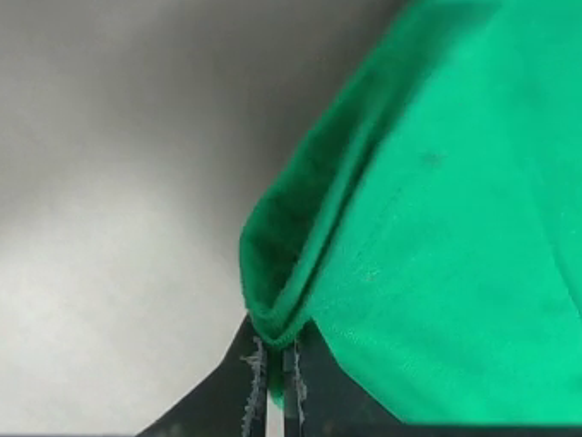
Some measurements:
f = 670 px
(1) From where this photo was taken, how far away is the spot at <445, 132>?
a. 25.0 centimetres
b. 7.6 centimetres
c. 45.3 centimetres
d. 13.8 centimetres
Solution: a
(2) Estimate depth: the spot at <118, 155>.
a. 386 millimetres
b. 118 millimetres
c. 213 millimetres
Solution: c
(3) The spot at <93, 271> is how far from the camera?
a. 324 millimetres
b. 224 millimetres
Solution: b
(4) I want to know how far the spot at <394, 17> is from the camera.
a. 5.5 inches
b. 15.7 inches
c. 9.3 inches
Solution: c
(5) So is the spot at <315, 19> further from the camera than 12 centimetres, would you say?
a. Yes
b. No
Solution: a
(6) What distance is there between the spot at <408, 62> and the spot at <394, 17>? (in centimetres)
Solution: 1.6 centimetres
